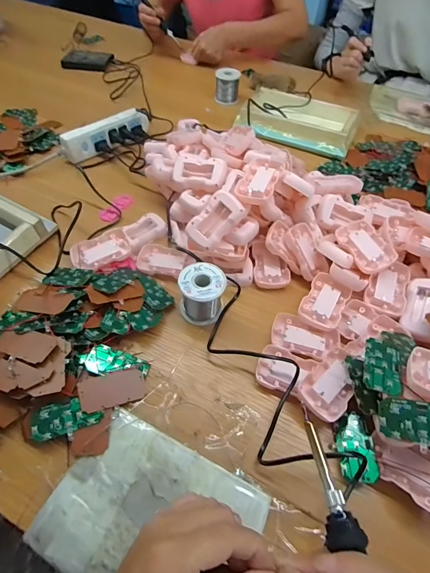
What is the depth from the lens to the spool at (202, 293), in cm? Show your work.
Edge pixels: (201, 262), (201, 326)
Actual size across the view: about 8.7 cm
Size in the image = 326 - 262 = 64 px
Focal length: about 330 px
Depth = focal length * actual size / size in the image = 330 * 8.7 / 64 = 44.9 cm
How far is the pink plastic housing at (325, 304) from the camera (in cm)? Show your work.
Edge pixels: (335, 281), (312, 326)
Actual size across the view: about 7.1 cm
Size in the image = sqrt((335 - 312)^2 + (326 - 281)^2) = 51 px
Depth = focal length * actual size / size in the image = 330 * 7.1 / 51 = 45.9 cm
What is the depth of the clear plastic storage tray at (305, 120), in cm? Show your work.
Edge pixels: (249, 111), (354, 135)
Actual size across the view: about 24.5 cm
Size in the image = sqrt((354 - 249)^2 + (135 - 111)^2) = 108 px
Depth = focal length * actual size / size in the image = 330 * 24.5 / 108 = 74.9 cm
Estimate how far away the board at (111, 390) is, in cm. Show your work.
Edge pixels: (78, 397), (145, 382)
Actual size across the view: about 8.3 cm
Size in the image = sqrt((145 - 78)^2 + (397 - 382)^2) = 69 px
Depth = focal length * actual size / size in the image = 330 * 8.3 / 69 = 39.7 cm
